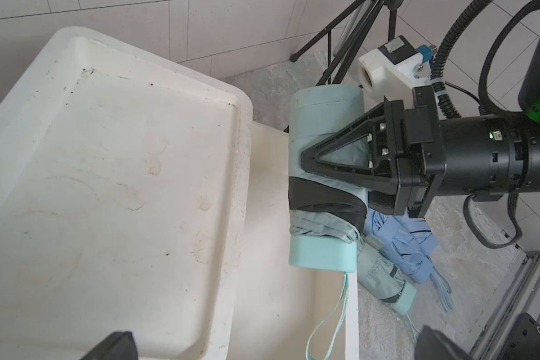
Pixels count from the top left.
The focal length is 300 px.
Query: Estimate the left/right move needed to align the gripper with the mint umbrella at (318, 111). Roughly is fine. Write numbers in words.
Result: right by four centimetres
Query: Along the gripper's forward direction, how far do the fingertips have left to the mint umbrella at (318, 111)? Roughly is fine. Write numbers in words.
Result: twenty-one centimetres
